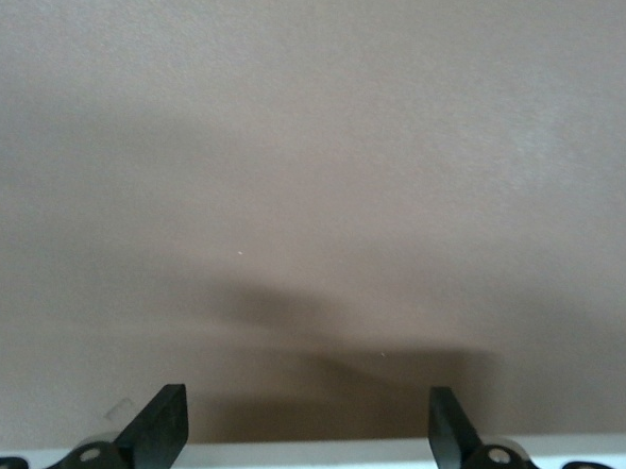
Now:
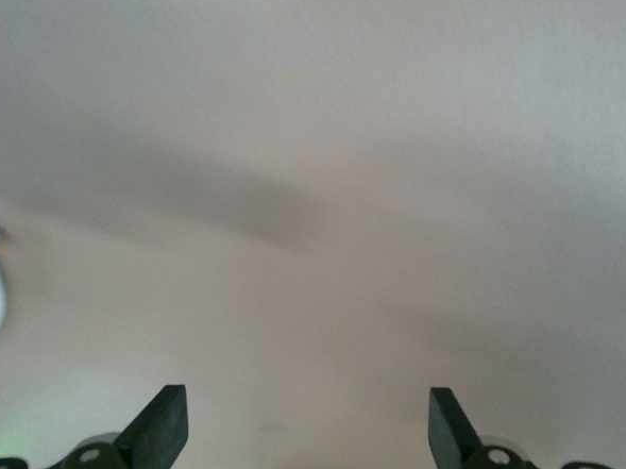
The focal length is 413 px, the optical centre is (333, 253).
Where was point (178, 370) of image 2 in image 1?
out of view
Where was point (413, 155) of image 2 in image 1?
out of view
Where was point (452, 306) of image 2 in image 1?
[366, 173]
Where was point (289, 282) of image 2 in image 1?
[116, 137]
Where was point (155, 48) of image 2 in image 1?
out of view
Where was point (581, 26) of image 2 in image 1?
out of view
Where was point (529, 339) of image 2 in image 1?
[486, 227]
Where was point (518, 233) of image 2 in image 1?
[448, 42]
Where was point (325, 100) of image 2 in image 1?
out of view
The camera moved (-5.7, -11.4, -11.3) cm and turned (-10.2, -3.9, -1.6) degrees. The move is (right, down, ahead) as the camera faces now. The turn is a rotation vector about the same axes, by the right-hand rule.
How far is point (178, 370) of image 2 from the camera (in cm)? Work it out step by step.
In image 1: out of view, so can't triangulate
Depth by eye ≈ 34.4 cm
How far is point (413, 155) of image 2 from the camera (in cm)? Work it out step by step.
In image 1: out of view, so can't triangulate
Depth by eye ≈ 25.9 cm
